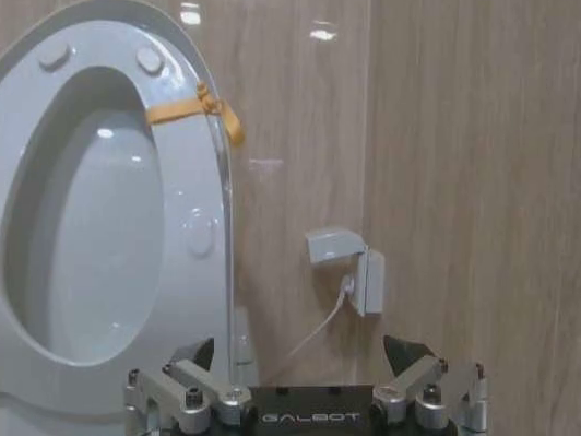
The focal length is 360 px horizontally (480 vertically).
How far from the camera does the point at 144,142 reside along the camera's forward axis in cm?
52.6

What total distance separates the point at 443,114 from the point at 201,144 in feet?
1.111

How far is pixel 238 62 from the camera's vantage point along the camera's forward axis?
2.623 ft

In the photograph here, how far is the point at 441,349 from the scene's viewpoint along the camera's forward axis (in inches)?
18.70

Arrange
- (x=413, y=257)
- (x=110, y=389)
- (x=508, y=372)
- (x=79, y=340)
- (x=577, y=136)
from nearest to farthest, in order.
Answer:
(x=577, y=136) < (x=508, y=372) < (x=110, y=389) < (x=79, y=340) < (x=413, y=257)

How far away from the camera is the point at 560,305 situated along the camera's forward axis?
0.294m

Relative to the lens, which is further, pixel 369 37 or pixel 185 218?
pixel 369 37

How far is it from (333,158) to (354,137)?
62 millimetres

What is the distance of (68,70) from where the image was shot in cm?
49.9

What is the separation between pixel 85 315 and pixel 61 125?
20.6cm

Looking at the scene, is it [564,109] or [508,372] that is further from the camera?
[508,372]

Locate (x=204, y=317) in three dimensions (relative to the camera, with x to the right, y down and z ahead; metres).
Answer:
(-0.103, 0.090, 0.419)

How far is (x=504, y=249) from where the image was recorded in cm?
36.5

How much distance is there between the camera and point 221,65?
0.795 m

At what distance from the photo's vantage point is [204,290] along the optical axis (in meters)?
0.424

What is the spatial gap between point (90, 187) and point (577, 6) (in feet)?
1.910

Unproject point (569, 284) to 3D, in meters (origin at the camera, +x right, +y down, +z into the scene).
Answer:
(0.231, 0.041, 0.287)
